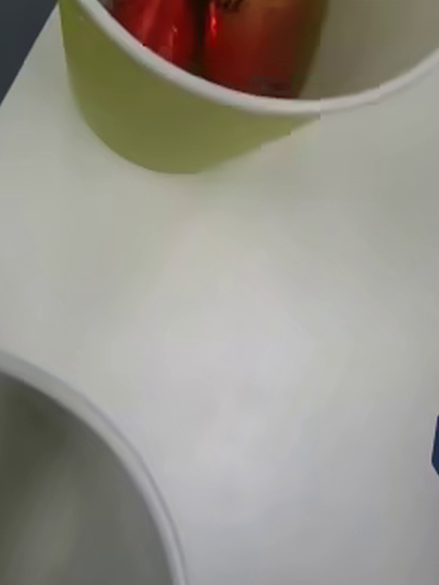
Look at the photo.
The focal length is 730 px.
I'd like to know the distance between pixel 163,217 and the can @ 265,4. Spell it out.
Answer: One hundred sixty-seven millimetres
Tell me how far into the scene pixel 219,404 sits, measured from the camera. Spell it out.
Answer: Five hundred eleven millimetres
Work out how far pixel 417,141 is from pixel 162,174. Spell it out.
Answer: Two hundred four millimetres
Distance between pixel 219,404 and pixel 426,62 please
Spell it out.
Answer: Two hundred eighty-five millimetres
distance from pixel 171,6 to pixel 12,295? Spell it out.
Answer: Two hundred fifteen millimetres
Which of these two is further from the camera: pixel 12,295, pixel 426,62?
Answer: Pixel 12,295
